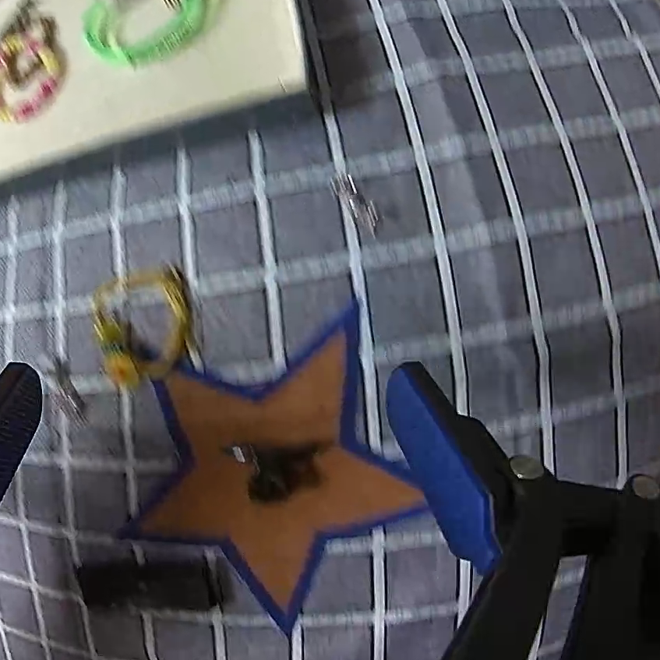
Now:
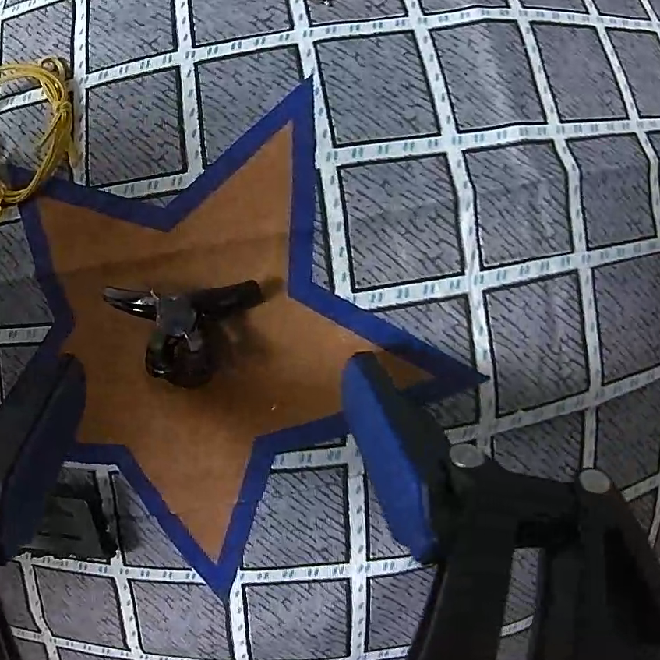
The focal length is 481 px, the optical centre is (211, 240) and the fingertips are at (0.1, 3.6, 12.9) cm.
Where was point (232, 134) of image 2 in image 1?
[304, 333]
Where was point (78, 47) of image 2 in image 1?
[187, 254]
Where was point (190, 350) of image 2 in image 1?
[273, 476]
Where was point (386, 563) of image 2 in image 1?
[397, 614]
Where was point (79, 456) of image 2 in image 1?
[193, 542]
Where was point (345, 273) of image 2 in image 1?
[376, 432]
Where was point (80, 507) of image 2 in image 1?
[193, 576]
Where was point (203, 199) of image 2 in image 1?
[284, 382]
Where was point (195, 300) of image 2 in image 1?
[278, 451]
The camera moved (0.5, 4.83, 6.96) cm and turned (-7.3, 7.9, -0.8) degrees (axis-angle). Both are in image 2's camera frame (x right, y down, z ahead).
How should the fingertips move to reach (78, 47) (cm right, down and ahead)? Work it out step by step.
Same point in image 1: (187, 254)
Lens distortion: too large to triangulate
Estimated depth ≈ 16.0 cm
Right of the camera ≈ -4.9 cm
Down from the camera ≈ -7.1 cm
From the fingertips = (right, down, depth) − fingertips = (-4.9, -7.1, 16.0) − (0.1, 3.6, 12.9) = (-5.0, -10.7, 3.1) cm
Is that point where the fingertips would close? no
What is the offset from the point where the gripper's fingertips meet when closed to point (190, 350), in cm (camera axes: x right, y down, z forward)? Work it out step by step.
Same point in image 1: (273, 476)
Lens distortion: too large to triangulate
Estimated depth ≈ 12.6 cm
Right of the camera = (x − centre x) × depth / focal length = (190 − 211) × 12.6 / 481 = -0.6 cm
Down from the camera = (y − centre y) × depth / focal length = (350 − 240) × 12.6 / 481 = 2.9 cm
From the fingertips = (right, down, depth) − fingertips = (-0.6, 2.9, 12.6) − (0.1, 3.6, 12.9) = (-0.7, -0.7, -0.3) cm
Is that point where the fingertips would close? yes
